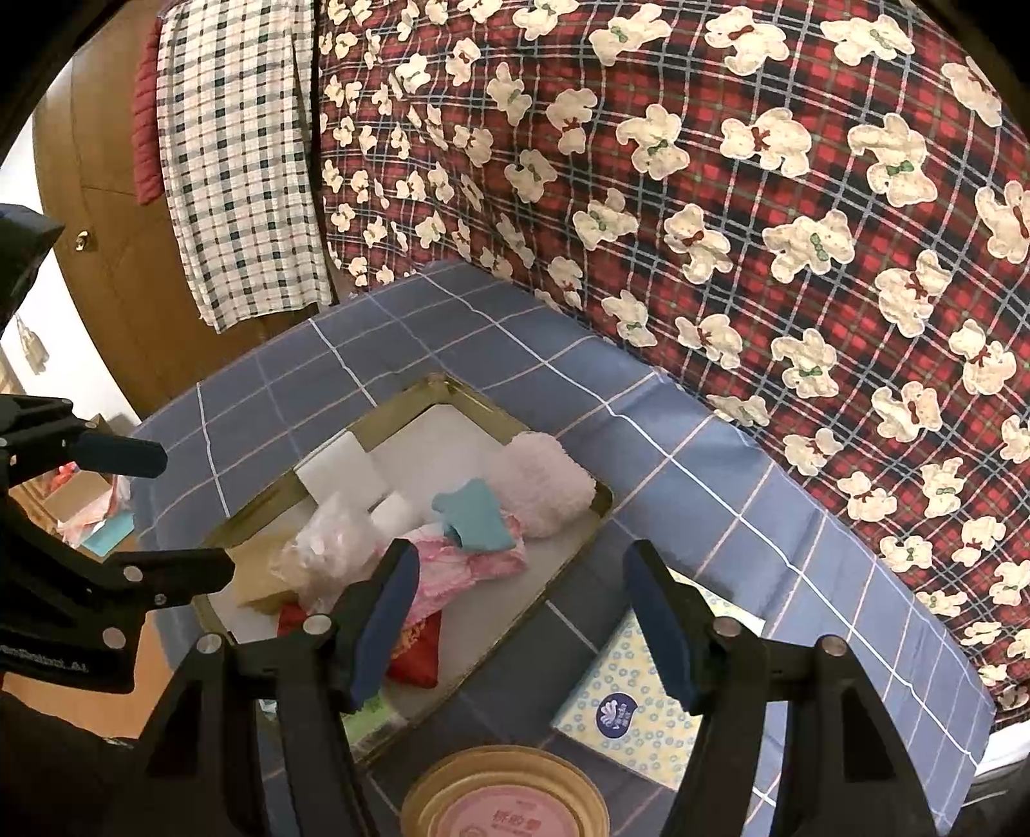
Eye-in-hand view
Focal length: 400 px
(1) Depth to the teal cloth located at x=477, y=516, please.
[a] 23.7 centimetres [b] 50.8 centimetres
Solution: a
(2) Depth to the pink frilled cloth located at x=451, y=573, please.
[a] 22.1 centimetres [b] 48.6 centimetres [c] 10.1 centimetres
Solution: a
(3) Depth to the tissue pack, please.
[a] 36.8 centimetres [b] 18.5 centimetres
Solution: b
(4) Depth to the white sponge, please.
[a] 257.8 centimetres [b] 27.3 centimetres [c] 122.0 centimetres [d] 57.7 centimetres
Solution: b
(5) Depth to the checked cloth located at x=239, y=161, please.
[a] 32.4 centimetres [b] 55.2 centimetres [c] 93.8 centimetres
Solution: b
